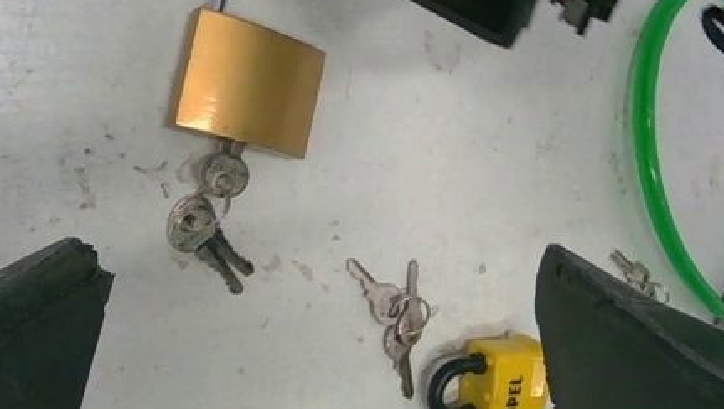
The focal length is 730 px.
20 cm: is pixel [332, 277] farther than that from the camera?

Yes.

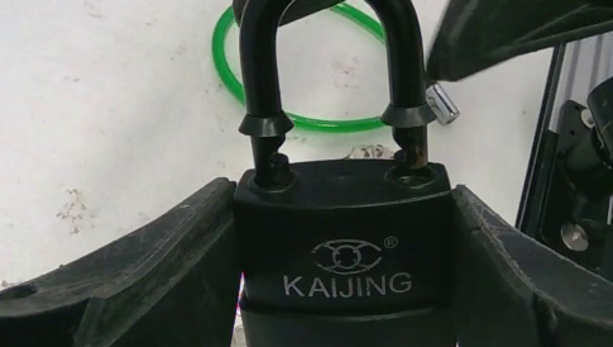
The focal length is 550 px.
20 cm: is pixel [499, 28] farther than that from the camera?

No.

